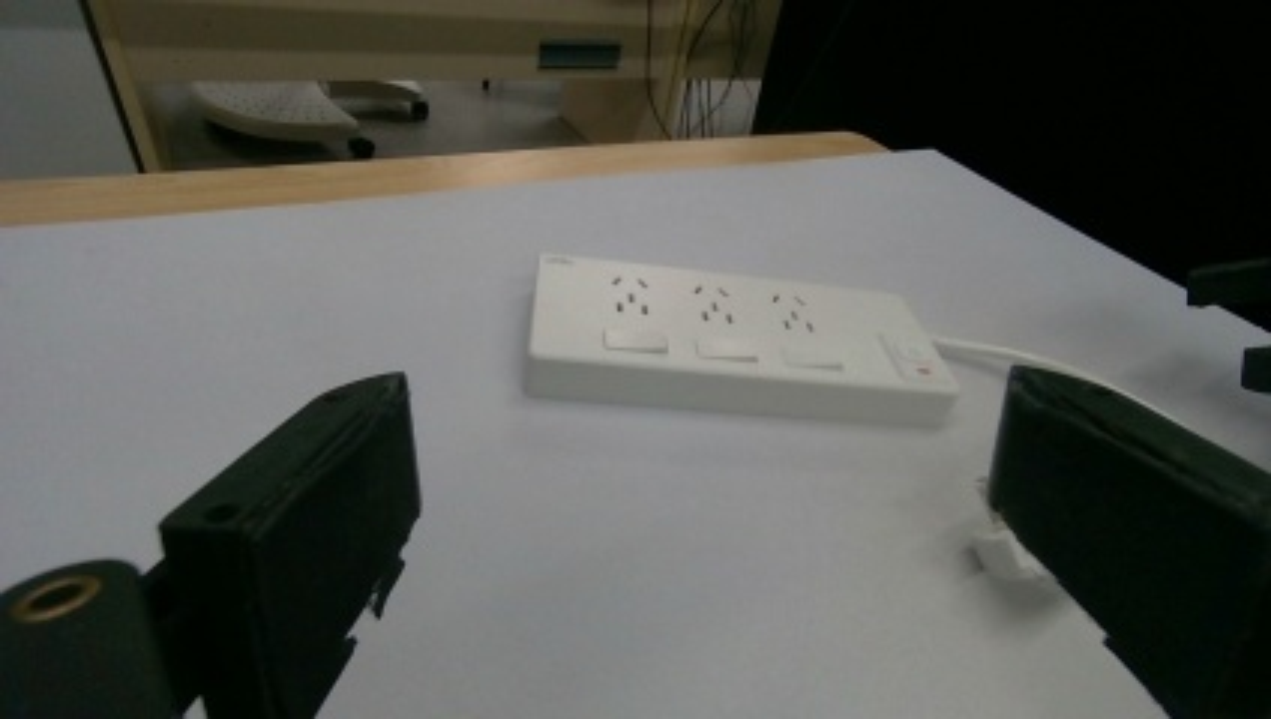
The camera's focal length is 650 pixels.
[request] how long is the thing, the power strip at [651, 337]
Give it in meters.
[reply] around 0.207 m
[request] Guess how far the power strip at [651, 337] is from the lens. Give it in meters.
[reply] around 0.307 m
